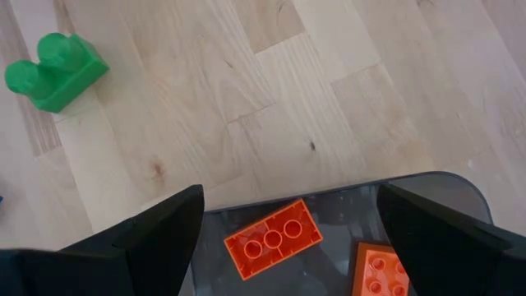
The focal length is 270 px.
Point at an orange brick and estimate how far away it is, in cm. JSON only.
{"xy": [273, 238], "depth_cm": 18.7}
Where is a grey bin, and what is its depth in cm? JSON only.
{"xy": [445, 191], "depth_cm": 20.3}
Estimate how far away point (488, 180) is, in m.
0.202
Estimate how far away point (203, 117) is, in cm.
22.1
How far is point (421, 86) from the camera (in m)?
0.212
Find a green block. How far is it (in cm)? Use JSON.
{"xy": [54, 70], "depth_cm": 20.5}
